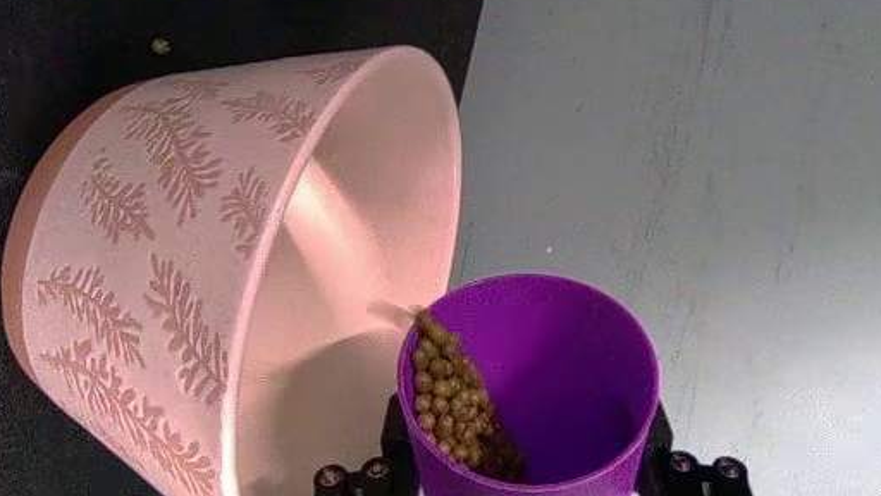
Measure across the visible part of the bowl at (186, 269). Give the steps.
Physical size ≈ 11.2 cm
Edges: (108, 448), (395, 47)
Size in pixels = sqrt((395 - 108)^2 + (448 - 47)^2) = 493 px
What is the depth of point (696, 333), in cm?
69.6
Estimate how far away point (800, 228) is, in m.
0.69
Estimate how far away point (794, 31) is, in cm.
71.5
